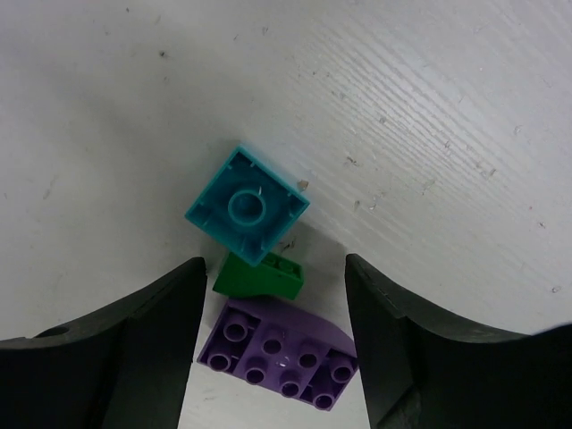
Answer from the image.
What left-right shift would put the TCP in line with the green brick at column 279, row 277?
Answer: Maybe 0.002 metres to the right.
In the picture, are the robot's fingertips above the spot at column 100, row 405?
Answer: Yes.
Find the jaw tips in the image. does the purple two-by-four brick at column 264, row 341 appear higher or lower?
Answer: In the image, the purple two-by-four brick at column 264, row 341 appears lower than the jaw tips.
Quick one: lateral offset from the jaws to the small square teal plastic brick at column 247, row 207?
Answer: Roughly 0.009 metres to the left.
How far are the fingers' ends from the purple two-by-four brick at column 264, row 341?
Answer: The fingertips are 0.032 metres from the purple two-by-four brick at column 264, row 341.
